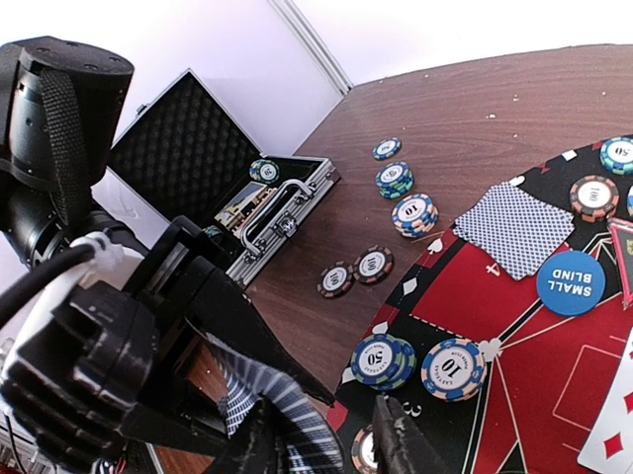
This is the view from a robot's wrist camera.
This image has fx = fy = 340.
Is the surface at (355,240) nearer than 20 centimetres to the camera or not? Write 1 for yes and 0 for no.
0
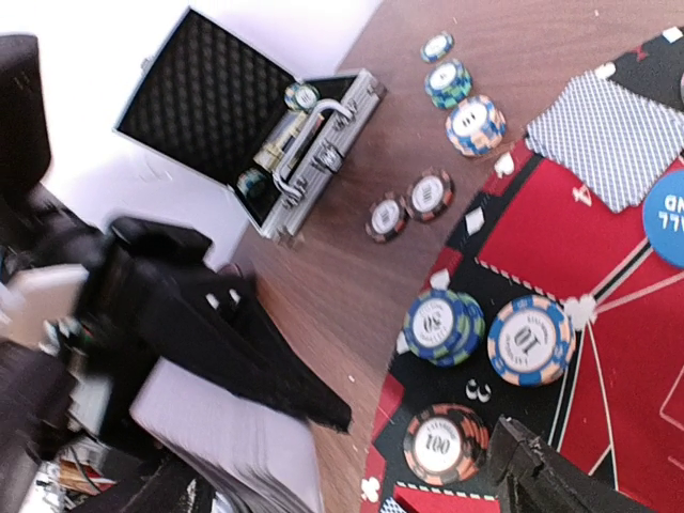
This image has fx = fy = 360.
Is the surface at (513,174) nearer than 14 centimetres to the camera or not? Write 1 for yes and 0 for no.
0
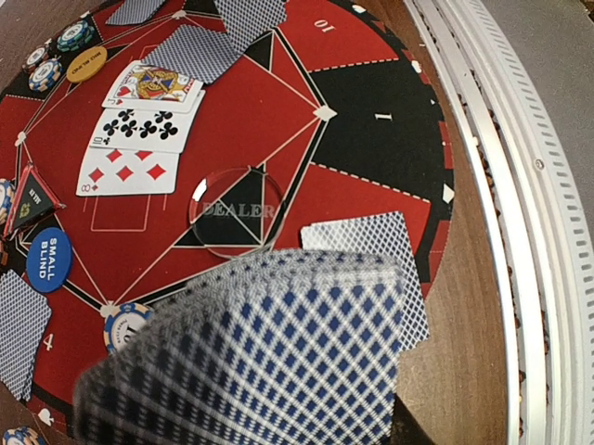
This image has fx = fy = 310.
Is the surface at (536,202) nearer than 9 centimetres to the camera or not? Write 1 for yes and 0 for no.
0
